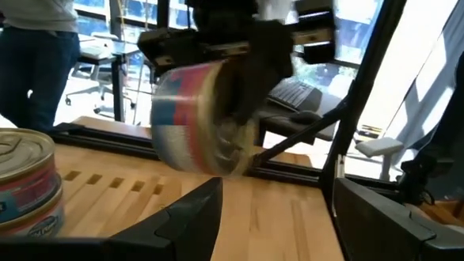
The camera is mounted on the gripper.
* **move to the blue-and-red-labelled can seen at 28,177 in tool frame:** Left 19 cm, then down 4 cm, then forward 8 cm
